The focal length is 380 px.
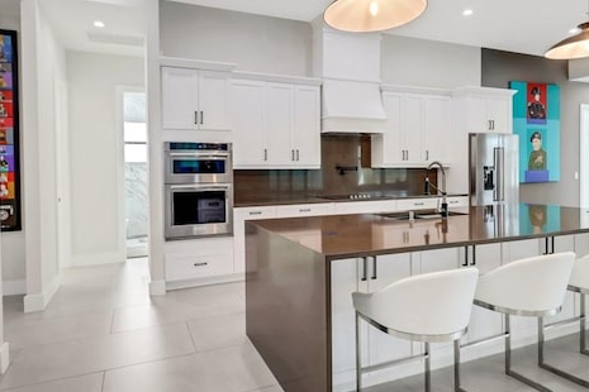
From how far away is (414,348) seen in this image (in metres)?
2.36

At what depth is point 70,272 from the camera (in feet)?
15.9

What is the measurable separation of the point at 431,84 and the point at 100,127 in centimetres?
493

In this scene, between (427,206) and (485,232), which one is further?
(427,206)

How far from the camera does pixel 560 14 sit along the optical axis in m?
5.01

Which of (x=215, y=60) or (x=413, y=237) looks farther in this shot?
(x=215, y=60)

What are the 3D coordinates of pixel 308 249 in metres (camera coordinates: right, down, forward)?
(0.06, 0.25, 1.80)

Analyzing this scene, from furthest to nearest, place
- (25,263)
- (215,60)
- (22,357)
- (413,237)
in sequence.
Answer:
(215,60) → (25,263) → (22,357) → (413,237)

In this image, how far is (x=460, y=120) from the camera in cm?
573

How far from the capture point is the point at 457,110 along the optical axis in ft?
18.9

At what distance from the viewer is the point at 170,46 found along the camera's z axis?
14.7ft

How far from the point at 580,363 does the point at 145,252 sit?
534 centimetres

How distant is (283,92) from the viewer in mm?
4724

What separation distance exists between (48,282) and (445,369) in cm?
365

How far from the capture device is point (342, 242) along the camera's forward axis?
1.91m

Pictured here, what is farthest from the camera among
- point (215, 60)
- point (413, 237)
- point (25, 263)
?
point (215, 60)

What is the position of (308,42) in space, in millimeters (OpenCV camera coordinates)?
(185, -2098, 5169)

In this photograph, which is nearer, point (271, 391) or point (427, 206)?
point (271, 391)

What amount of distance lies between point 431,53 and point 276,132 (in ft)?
9.88

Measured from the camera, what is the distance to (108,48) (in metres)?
4.94

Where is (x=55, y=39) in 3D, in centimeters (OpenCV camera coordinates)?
(-274, -179, 429)

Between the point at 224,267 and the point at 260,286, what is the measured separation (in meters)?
1.76

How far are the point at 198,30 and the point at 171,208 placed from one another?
222cm
